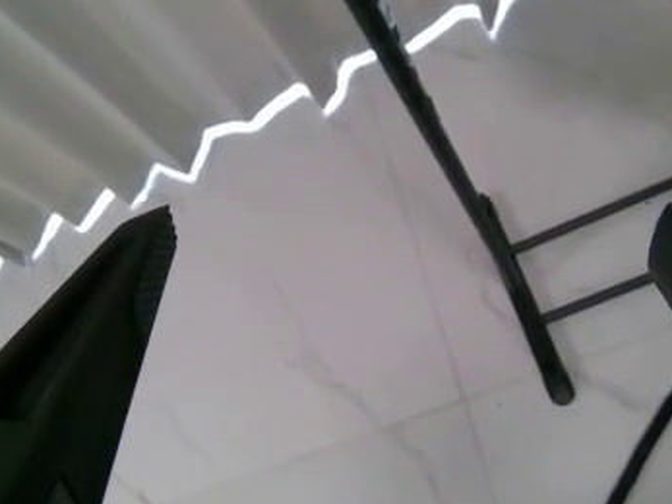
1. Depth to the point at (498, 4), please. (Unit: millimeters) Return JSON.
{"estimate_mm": 1364}
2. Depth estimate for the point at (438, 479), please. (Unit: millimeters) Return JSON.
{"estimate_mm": 1003}
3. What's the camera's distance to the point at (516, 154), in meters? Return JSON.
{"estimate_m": 1.210}
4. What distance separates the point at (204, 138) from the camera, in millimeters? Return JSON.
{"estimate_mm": 1570}
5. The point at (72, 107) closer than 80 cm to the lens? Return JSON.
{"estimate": false}
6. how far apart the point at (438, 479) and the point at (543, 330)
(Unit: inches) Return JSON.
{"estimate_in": 11.6}
